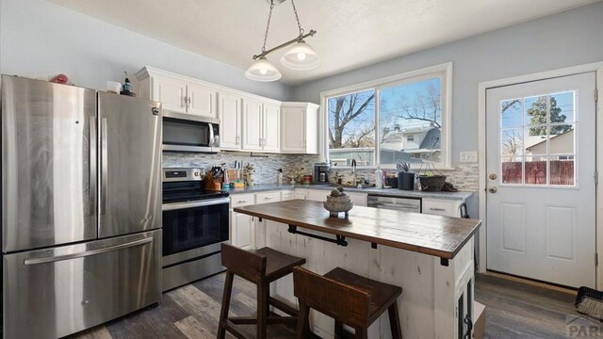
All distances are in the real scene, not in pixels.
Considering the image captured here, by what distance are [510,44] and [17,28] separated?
4672 mm

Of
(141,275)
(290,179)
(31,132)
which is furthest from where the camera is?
(290,179)

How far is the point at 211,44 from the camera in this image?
3.13 metres

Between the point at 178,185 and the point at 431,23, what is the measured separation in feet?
10.7

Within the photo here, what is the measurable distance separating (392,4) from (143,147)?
2500mm

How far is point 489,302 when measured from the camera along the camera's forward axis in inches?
88.5

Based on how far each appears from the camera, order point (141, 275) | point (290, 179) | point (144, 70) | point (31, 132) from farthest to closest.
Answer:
point (290, 179)
point (144, 70)
point (141, 275)
point (31, 132)

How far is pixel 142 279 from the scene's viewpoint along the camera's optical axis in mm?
2135

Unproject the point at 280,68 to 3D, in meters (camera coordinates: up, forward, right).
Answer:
(1.56, 3.95, -0.33)

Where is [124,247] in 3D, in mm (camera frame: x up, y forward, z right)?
(-612, 2023, -1391)

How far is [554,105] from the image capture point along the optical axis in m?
2.52

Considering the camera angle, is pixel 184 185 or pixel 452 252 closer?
pixel 452 252

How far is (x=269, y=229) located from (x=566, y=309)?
8.29ft

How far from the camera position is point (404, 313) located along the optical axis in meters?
1.36

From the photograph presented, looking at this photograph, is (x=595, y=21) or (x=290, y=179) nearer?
(x=595, y=21)

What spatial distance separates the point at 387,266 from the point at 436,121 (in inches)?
98.3

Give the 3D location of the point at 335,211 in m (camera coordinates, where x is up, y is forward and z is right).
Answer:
(-0.27, 1.66, 0.22)

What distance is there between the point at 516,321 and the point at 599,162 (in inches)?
64.1

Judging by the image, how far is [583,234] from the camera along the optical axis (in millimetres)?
2377

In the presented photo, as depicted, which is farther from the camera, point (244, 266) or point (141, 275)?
point (141, 275)

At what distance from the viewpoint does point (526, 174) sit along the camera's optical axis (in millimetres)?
2666

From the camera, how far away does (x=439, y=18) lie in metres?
2.54

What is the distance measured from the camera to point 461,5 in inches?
91.7
